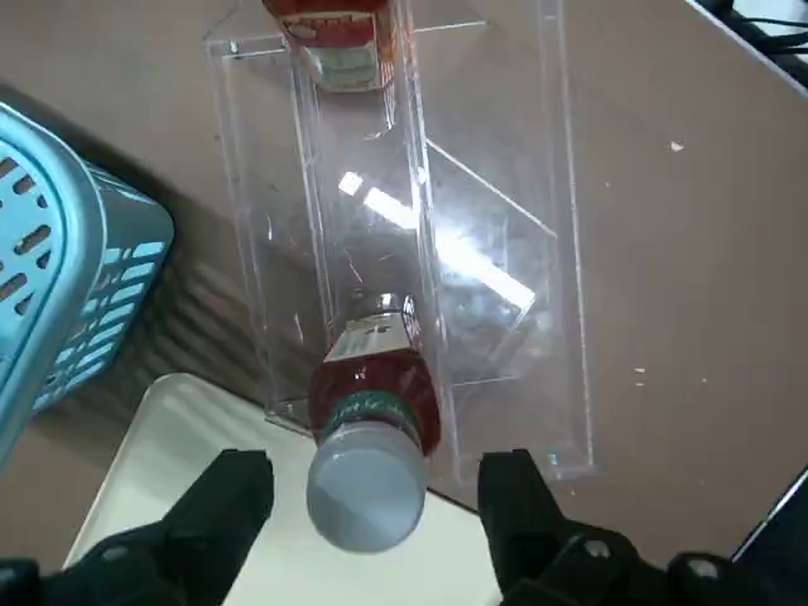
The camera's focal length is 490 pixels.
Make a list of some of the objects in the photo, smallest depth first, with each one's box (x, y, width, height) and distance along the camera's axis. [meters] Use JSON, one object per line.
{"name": "blue plastic basket", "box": [0, 104, 173, 362], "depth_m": 0.244}
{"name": "orange bottle", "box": [263, 0, 132, 92], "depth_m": 0.250}
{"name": "clear plastic organizer", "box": [208, 0, 385, 485], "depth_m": 0.417}

